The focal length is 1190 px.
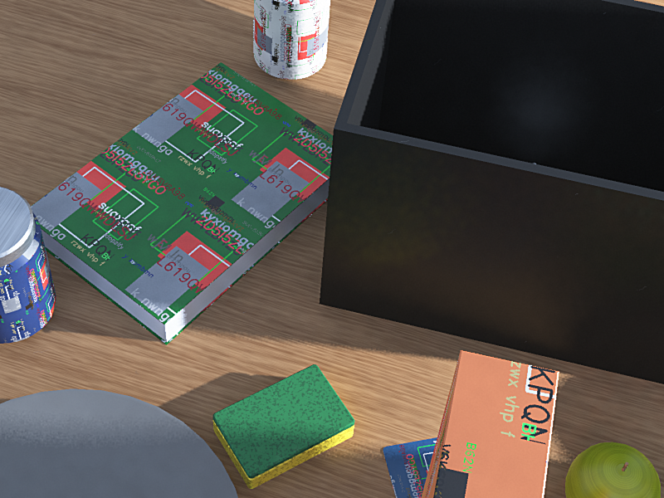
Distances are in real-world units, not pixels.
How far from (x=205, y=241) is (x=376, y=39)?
0.230 metres

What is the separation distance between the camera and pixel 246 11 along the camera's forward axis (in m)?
1.224

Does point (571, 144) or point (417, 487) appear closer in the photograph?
point (417, 487)

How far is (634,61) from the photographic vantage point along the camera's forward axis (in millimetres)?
972

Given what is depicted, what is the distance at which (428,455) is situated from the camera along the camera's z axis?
930mm

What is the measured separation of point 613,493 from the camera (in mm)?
854

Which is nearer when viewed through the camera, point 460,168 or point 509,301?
point 460,168

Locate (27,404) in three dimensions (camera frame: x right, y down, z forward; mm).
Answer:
(-234, 120, 915)

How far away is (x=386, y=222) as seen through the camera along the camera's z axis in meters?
0.904

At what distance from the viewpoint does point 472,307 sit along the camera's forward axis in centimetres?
96.2

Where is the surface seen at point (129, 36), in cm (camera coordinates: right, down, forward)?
(-20.4, -21.4, 119.3)

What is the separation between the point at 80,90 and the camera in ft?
3.754

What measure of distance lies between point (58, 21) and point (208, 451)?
520mm

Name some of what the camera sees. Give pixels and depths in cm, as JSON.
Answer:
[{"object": "sponge", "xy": [283, 426], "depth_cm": 91.2}]

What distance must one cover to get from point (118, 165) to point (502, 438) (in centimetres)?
54.2

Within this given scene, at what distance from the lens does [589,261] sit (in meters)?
0.882

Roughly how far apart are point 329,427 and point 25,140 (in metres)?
0.415

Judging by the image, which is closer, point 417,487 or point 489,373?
point 489,373
